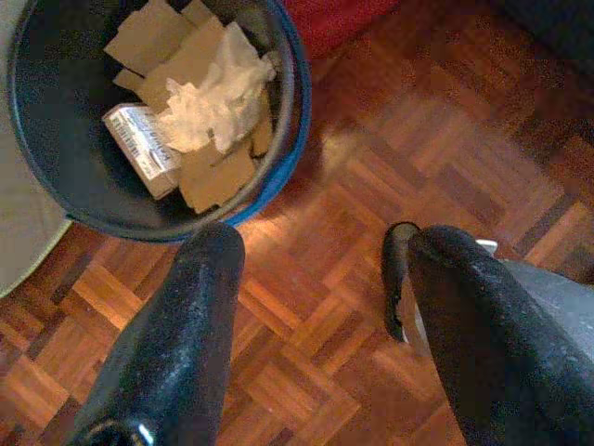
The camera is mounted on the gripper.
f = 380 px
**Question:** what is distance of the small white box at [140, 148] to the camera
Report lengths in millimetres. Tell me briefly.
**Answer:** In this image, the depth of the small white box at [140, 148] is roughly 463 millimetres.

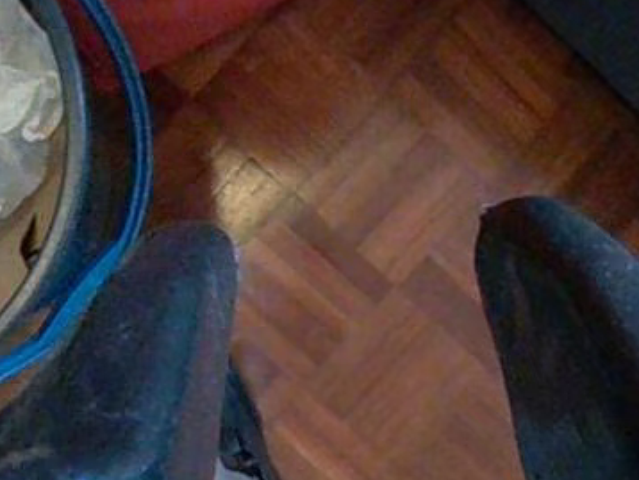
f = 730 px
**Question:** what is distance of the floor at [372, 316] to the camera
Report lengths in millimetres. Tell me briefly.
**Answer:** In this image, the depth of the floor at [372, 316] is roughly 632 millimetres.

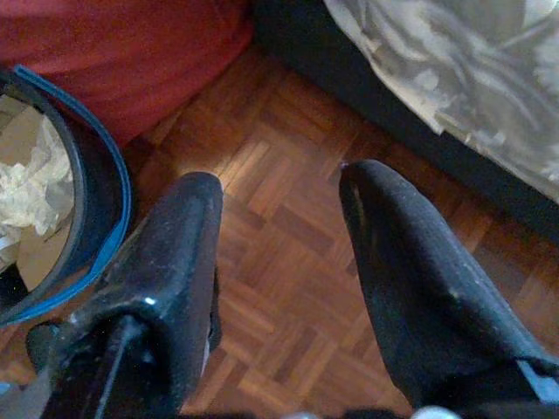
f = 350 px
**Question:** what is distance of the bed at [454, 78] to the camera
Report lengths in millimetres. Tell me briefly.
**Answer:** In this image, the depth of the bed at [454, 78] is roughly 360 millimetres.

